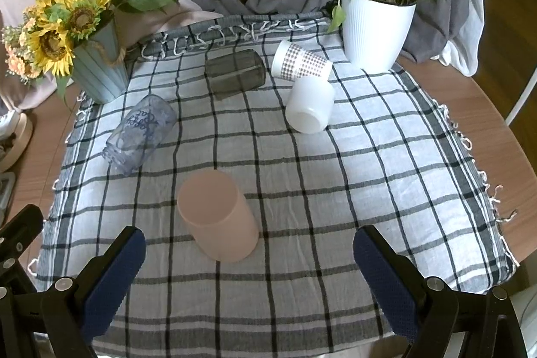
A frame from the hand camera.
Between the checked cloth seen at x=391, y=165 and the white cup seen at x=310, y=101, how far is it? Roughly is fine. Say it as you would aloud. One hundred forty-eight millimetres
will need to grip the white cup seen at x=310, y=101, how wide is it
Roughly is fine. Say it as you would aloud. Sixty-three millimetres
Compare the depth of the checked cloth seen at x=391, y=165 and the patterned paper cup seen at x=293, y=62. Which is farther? The patterned paper cup
